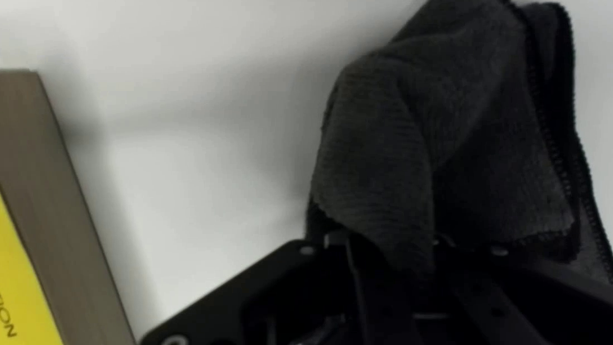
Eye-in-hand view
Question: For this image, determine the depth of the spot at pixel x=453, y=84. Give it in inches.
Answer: approximately 5.0 in

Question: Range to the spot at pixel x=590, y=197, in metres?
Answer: approximately 0.172 m

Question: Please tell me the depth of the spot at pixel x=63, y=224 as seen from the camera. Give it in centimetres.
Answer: approximately 14.9 cm

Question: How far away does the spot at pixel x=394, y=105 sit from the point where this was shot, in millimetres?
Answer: approximately 120 mm

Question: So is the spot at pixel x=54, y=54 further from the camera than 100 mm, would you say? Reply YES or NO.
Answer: YES

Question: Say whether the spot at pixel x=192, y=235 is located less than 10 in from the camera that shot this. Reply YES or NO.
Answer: YES

